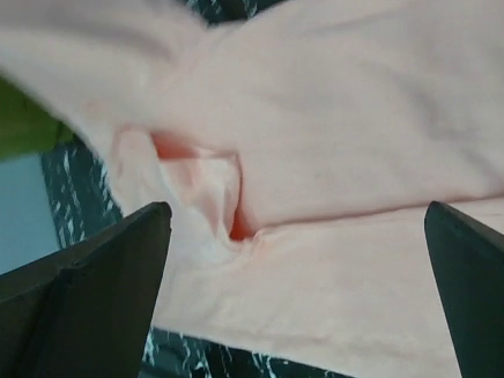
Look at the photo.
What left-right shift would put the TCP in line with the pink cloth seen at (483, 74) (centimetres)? 11.1cm to the right
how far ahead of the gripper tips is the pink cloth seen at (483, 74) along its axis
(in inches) 5.0in
